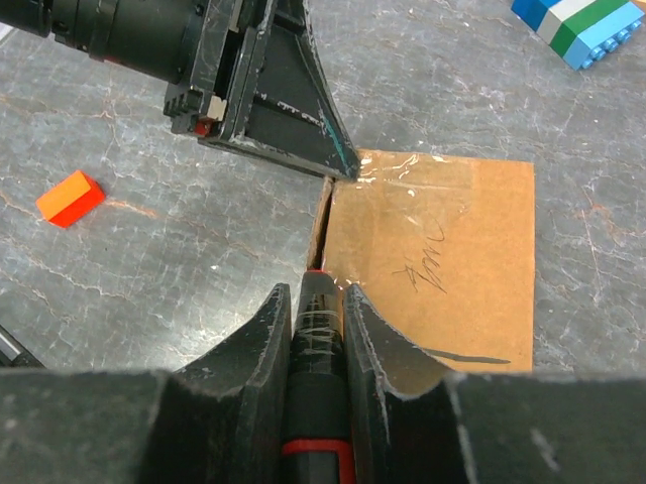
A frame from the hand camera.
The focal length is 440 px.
Question: Okay, the spot at (321, 340) versus the spot at (605, 284): which one's closer to the camera? Answer in JSON.
Answer: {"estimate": "spot at (321, 340)"}

Question: What's the depth to the spot at (216, 270)? Give it in mm. No need to be exact. Answer in JSON.
Answer: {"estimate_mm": 400}

Question: Check whether the distance from the camera to the spot at (601, 107) exceeds 300 millimetres. Answer in JSON.
Answer: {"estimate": true}

Question: From where this photo was taken, how far away is the spot at (533, 91)? Give it in mm. No need to be exact. Answer in JSON.
Answer: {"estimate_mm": 423}

